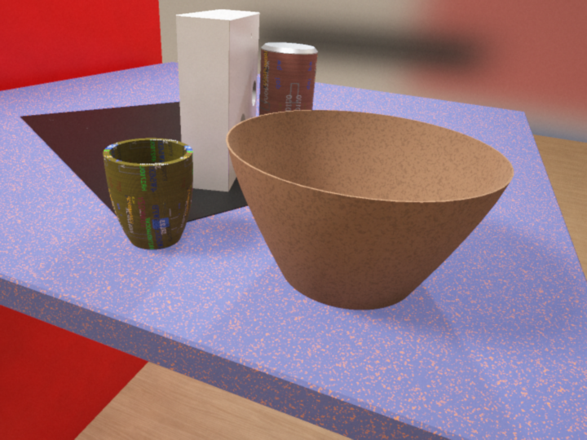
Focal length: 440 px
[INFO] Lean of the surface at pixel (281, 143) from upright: 19°
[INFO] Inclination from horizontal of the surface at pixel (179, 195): 86°
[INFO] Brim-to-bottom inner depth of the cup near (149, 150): 6.5 cm
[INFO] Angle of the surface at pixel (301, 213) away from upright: 19°
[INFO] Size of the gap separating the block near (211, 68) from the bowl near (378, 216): 7.0 cm
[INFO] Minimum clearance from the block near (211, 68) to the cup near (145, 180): 6.9 cm
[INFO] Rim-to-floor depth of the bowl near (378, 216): 9.2 cm
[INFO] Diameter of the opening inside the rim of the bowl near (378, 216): 17.6 cm
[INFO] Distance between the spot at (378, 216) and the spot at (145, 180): 16.1 cm
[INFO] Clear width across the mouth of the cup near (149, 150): 5.2 cm
